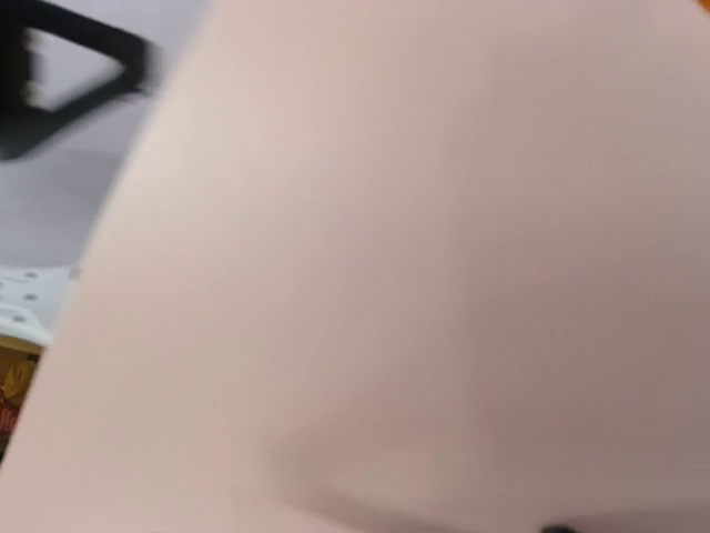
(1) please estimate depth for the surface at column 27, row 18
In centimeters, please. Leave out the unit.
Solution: 17.2
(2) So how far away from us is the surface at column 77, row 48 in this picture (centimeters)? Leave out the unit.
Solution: 44.0
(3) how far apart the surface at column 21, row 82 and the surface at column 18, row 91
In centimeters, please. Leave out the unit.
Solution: 0.4
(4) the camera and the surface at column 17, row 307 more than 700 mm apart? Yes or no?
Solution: no
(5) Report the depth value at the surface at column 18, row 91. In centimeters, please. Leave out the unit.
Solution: 19.2
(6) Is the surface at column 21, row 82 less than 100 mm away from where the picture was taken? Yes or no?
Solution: no
